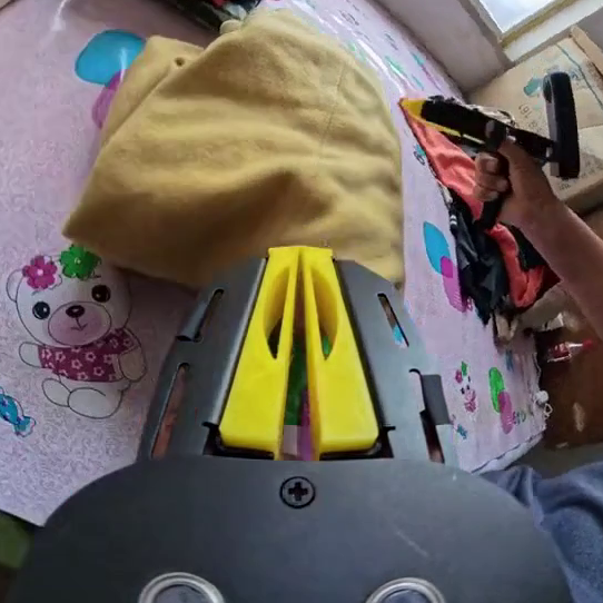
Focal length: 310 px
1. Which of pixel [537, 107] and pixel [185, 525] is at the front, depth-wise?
I'd say pixel [185, 525].
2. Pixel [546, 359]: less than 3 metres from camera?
Yep
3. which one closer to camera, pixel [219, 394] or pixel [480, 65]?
Pixel [219, 394] is closer.
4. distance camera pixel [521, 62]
Depth: 1.343 metres.
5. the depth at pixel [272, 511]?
Estimated at 0.050 metres.
